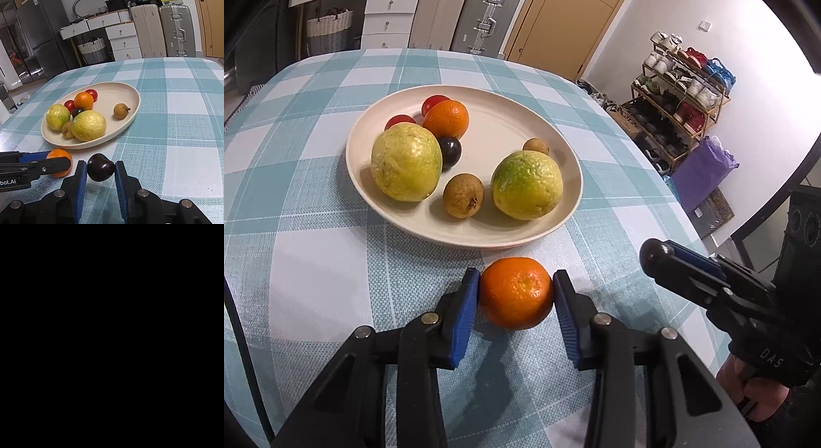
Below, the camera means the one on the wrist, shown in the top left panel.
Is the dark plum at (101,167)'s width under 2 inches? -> yes
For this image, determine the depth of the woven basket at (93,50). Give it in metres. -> 1.805 metres
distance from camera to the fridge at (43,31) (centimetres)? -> 176.7 centimetres
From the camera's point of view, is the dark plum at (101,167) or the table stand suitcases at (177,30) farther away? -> the table stand suitcases
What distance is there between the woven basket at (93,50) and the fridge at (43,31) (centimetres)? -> 92.0 centimetres
